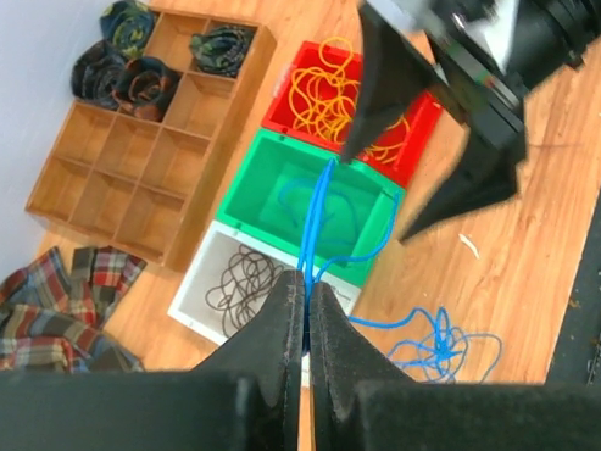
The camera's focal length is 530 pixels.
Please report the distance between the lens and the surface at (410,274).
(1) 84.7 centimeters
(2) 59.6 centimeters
(2) 59.6 centimeters
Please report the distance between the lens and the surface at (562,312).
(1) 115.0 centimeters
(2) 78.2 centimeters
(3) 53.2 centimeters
(3) 53.2 centimeters
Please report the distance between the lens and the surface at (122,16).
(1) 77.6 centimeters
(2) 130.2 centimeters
(1) 77.6 centimeters
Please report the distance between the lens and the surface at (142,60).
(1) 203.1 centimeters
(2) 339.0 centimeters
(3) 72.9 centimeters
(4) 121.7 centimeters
(3) 72.9 centimeters
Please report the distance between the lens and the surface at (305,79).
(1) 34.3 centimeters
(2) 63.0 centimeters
(2) 63.0 centimeters
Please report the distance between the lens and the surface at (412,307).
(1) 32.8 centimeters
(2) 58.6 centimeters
(2) 58.6 centimeters
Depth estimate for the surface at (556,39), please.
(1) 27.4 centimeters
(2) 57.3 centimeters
(1) 27.4 centimeters
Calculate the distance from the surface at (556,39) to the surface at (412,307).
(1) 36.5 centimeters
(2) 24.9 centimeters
(1) 36.5 centimeters
